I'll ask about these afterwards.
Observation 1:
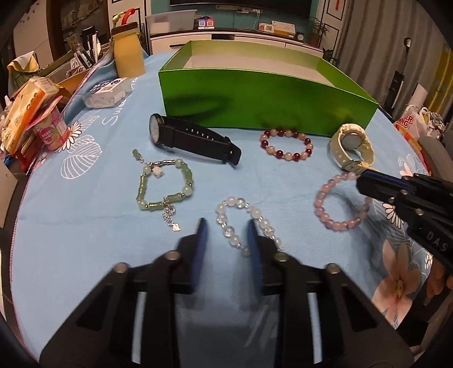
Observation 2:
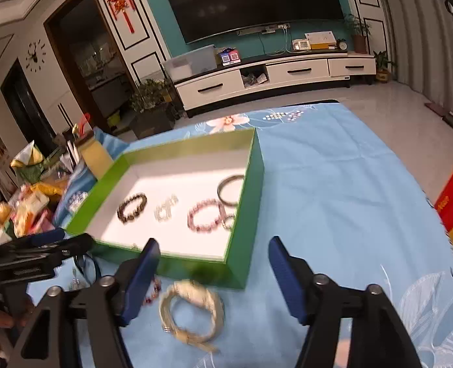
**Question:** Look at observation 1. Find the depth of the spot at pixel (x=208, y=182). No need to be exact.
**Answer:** It's 153 mm away.

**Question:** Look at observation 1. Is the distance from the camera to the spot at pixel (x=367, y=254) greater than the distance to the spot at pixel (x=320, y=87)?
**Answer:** no

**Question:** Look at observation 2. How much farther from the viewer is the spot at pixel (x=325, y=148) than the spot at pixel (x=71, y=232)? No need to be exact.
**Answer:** The gap is 74 mm.

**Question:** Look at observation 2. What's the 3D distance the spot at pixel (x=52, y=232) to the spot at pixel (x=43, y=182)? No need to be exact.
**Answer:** That's roughly 473 mm.

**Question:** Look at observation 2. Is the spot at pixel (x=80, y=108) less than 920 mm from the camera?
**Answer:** no

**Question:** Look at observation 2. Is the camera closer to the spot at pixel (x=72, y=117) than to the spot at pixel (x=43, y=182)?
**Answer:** no

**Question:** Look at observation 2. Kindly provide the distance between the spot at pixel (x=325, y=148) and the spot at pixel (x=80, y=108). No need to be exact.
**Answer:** ~2883 mm

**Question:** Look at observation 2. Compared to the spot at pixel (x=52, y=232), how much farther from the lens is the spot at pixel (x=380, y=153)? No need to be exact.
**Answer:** Roughly 78 mm.

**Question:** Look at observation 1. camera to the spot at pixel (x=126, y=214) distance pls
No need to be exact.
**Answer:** Estimated at 129 mm.

